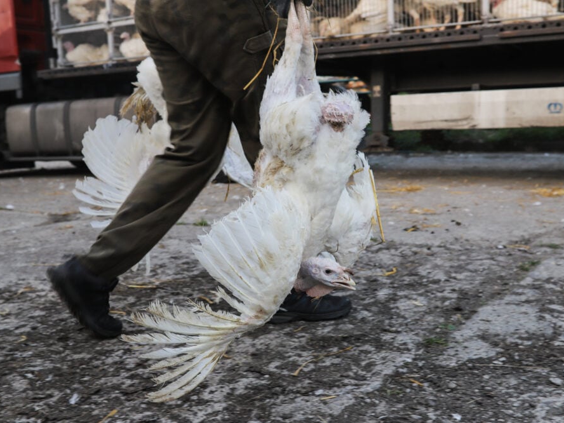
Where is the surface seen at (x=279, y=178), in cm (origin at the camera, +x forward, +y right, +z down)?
(213, -1, -11)

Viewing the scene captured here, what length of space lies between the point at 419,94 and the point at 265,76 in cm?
440

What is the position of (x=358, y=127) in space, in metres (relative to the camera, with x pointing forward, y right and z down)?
(2.14, 0.27, -0.29)

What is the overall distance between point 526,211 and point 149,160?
112 inches

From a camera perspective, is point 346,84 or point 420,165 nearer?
point 420,165

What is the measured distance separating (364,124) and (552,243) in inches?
72.4

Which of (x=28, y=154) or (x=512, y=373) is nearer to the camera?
(x=512, y=373)

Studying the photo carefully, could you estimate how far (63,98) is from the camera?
352 inches

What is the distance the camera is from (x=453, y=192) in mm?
5435

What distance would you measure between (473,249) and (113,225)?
202 centimetres

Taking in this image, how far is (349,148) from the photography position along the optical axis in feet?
6.95

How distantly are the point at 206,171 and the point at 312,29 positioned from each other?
4546 millimetres

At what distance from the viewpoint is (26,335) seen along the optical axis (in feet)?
8.01

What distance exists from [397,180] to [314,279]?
4476 millimetres

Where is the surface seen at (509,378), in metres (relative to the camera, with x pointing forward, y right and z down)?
(1.90, 0.71, 0.52)

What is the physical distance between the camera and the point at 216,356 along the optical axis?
182 centimetres

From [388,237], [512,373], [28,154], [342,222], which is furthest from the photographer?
[28,154]

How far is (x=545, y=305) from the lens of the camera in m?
2.47

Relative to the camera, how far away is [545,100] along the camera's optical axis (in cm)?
567

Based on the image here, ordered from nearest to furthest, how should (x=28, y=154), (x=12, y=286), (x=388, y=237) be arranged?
1. (x=12, y=286)
2. (x=388, y=237)
3. (x=28, y=154)

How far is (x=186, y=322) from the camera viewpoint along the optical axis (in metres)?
1.79

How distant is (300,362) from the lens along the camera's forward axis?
211 cm
